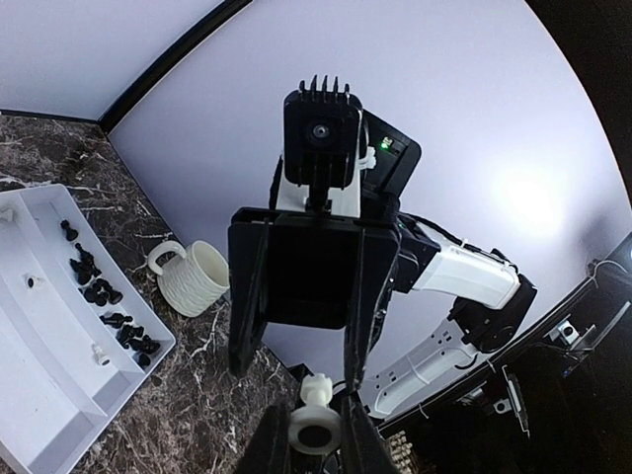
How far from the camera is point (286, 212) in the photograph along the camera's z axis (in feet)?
0.666

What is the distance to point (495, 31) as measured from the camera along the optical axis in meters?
0.567

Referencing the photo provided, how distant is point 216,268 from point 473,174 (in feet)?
1.757

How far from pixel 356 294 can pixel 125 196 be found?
550 millimetres

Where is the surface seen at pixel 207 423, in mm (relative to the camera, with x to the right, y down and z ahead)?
(-132, 245, 391)

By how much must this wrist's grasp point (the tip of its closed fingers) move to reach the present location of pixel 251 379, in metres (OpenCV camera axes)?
(-0.100, 0.190, 0.455)

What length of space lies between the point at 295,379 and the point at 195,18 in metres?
0.799

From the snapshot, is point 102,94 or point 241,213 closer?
point 241,213

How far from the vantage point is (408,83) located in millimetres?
617

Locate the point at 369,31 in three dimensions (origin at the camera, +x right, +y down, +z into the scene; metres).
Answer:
(0.128, -0.427, 0.603)

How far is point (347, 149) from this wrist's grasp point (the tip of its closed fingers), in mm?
114

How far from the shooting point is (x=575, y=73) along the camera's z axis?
1.827 ft

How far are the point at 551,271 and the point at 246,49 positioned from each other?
851 millimetres

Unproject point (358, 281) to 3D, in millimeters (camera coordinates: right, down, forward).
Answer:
(24, 20, 157)

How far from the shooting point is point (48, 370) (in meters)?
0.242

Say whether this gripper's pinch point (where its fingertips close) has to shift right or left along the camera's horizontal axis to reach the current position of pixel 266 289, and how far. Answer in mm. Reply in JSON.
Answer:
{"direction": "left", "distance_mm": 26}

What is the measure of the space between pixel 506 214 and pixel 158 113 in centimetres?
79.6

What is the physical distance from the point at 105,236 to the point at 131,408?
0.261 meters

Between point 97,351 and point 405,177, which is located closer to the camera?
point 405,177

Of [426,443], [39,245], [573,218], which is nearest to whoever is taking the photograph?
[39,245]

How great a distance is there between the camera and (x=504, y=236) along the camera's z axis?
0.657 m

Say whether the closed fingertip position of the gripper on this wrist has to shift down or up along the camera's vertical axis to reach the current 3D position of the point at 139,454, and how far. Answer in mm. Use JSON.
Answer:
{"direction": "down", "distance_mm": 172}

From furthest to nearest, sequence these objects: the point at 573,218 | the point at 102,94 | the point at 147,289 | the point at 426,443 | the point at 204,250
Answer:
the point at 426,443 → the point at 573,218 → the point at 102,94 → the point at 204,250 → the point at 147,289

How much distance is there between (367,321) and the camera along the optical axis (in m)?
0.142

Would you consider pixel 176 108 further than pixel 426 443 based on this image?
No

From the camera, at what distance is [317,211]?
205mm

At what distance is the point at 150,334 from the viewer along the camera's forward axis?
0.398 metres
